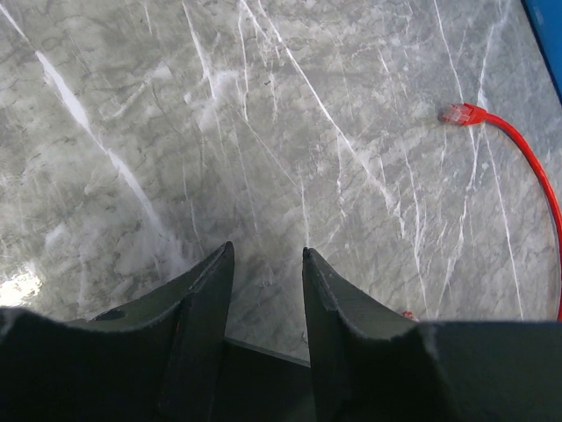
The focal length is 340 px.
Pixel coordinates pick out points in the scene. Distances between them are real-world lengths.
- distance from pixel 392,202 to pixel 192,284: 0.15 metres
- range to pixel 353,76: 0.21 metres
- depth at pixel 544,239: 0.29 metres
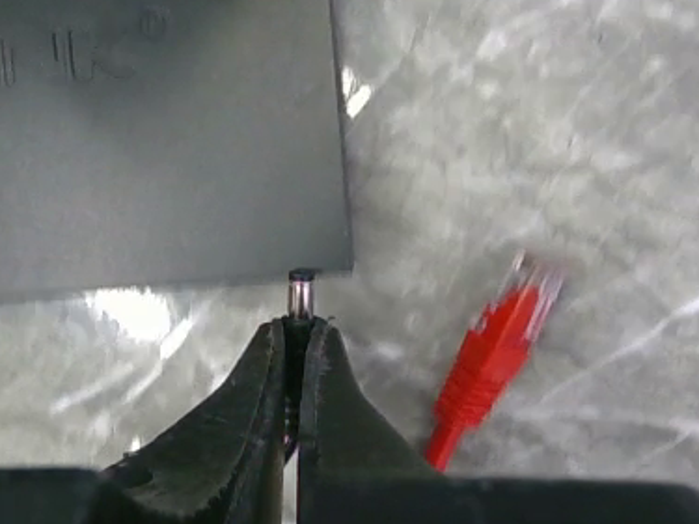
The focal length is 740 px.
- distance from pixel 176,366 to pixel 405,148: 0.08 metres
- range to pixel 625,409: 0.18 metres
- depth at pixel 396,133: 0.17 metres
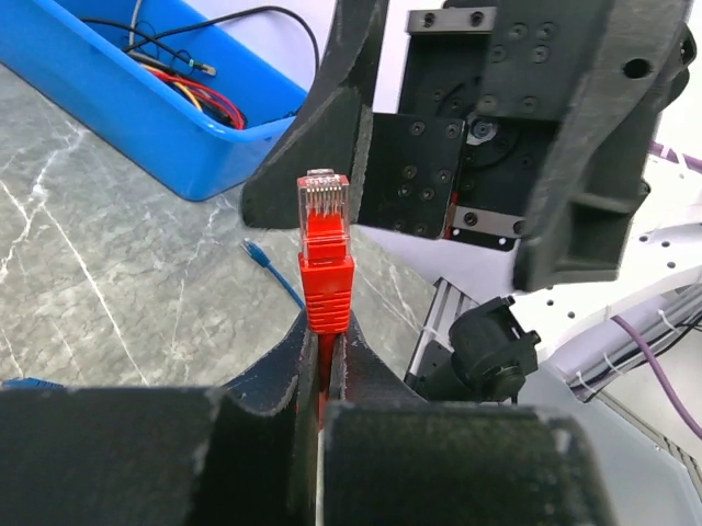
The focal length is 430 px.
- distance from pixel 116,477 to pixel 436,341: 0.59 metres
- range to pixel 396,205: 0.18 metres
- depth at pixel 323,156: 0.15 metres
